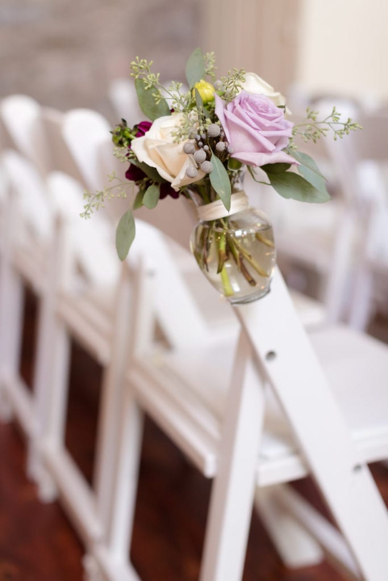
Say the depth of the clear glass bud vase at (237,255).
A: 1.9 ft B: 6.6 ft C: 3.5 ft
Answer: C
Where along the depth axis is the chair leg at (126,479), counting from the camera?
A: 2.6 ft B: 5.1 ft
Answer: B
Say the depth of the floral arrangement.
A: 3.4 ft B: 5.4 ft C: 8.7 ft
Answer: A
which of pixel (263,253) and pixel (211,395) does the camera see from farther away
A: pixel (263,253) B: pixel (211,395)
Answer: B
Which of pixel (219,466) and pixel (173,293) is the camera farther from?
A: pixel (219,466) B: pixel (173,293)
Answer: B
What's the length of the vector from pixel (211,395) to the clear glass bud vase at (237,255)?
A: 4.0 ft B: 2.1 ft C: 1.1 ft D: 7.5 ft
Answer: C
How far apart, point to point, are the floral arrangement at (212,146) and the chair leg at (126,479)?
A: 14.2 ft B: 2.2 ft C: 7.7 ft D: 4.2 ft
Answer: B
